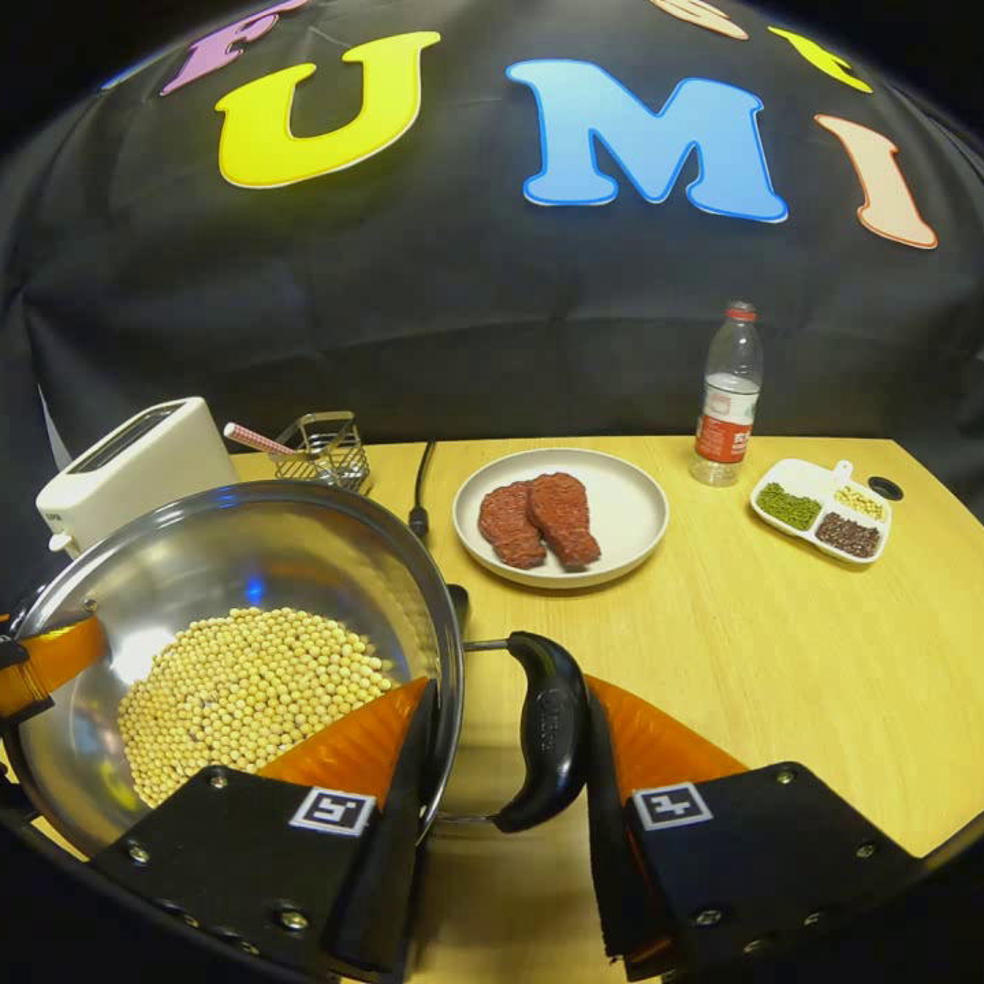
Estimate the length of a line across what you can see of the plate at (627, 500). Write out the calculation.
Actual span ≈ 20.4 cm
Opposite edges: (454, 518), (667, 518)
Apparent span = 667 − 454 = 213 px
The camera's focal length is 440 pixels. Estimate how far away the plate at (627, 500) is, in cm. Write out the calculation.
Depth = focal length × actual span / apparent span = 440 × 20.4 / 213 = 42.1 cm
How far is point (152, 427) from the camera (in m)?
0.321
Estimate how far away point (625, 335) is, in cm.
48.2
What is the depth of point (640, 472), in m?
0.444
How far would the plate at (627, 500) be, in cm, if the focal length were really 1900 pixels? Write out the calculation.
Depth = focal length × actual span / apparent span = 1900 × 20.4 / 213 = 182.0 cm
